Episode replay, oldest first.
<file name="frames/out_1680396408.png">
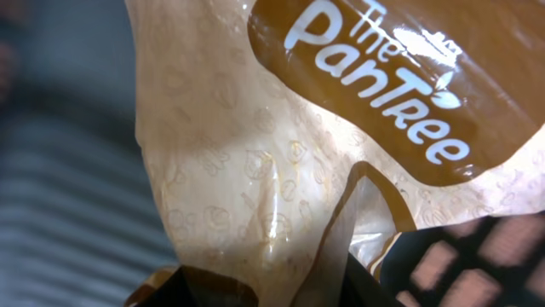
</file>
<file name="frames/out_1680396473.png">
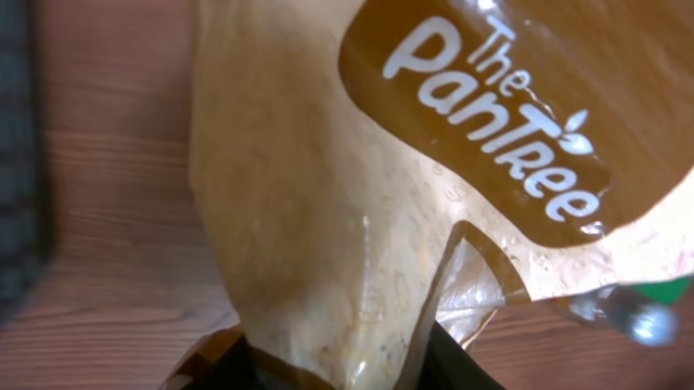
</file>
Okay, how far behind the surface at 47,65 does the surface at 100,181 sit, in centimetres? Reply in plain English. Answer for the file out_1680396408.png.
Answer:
The extra depth of the surface at 100,181 over the surface at 47,65 is 2.2 centimetres.
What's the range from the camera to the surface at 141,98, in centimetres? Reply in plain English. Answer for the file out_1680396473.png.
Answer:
The depth of the surface at 141,98 is 30.1 centimetres.
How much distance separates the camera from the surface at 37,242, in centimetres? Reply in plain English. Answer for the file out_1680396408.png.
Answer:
The camera's distance to the surface at 37,242 comes out to 16.6 centimetres.
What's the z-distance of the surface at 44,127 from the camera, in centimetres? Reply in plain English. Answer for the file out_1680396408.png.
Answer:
In camera coordinates, the surface at 44,127 has a depth of 14.9 centimetres.
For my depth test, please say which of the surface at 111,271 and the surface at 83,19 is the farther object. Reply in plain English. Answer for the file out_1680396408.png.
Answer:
Comparing the surface at 111,271 with the surface at 83,19, the object at greater depth is the surface at 111,271.
